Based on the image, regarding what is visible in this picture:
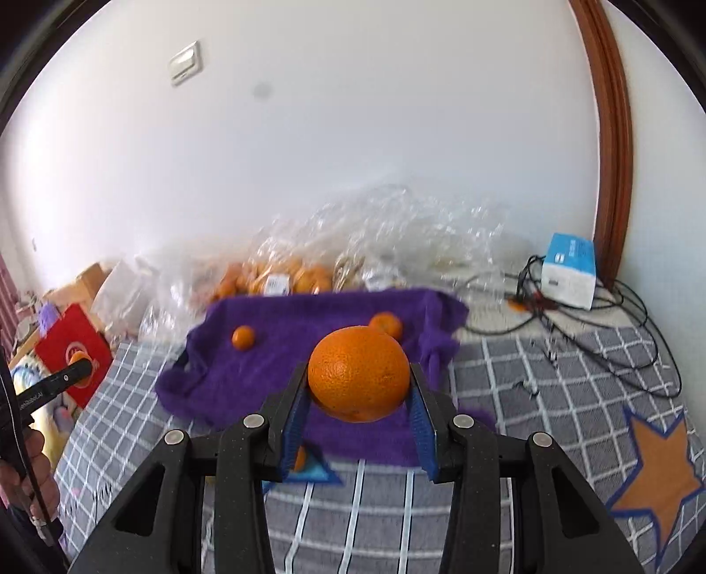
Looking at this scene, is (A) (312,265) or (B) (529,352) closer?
(B) (529,352)

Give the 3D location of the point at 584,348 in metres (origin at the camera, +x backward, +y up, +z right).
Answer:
(-0.245, -0.059, 0.278)

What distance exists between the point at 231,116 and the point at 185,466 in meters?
0.551

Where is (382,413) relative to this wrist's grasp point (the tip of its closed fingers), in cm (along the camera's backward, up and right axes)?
(3.1, -0.7, 0.8)

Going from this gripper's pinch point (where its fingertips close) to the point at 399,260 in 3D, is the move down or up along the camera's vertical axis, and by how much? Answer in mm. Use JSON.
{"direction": "up", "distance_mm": 95}

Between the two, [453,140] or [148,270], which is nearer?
[453,140]

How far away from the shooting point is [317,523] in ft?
0.539

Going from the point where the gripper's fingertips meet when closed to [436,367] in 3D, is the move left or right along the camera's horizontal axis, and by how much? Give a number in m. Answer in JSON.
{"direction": "right", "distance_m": 0.072}

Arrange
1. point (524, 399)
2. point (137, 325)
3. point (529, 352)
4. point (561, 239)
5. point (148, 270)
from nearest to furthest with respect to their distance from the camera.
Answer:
point (524, 399) < point (529, 352) < point (561, 239) < point (137, 325) < point (148, 270)

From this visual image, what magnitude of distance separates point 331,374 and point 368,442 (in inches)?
5.26

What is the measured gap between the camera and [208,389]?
0.298 metres

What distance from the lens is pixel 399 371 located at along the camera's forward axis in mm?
101

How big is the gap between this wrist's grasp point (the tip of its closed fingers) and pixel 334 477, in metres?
0.139

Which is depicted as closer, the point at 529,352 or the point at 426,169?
the point at 529,352

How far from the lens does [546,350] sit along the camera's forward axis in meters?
0.259

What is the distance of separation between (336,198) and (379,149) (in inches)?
4.52

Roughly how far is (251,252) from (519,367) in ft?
1.519

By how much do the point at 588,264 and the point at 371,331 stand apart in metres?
0.379

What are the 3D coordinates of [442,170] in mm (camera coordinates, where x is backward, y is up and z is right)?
(-404, 218, 141)

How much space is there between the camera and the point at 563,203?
38.1cm

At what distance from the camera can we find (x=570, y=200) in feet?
1.225

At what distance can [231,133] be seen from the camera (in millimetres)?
407

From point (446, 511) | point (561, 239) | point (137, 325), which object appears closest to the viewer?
point (446, 511)

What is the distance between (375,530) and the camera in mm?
153

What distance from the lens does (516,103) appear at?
0.307 m

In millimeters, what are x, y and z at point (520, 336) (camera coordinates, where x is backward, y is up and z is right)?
(-287, -44, 197)

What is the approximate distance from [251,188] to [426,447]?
52.8 centimetres
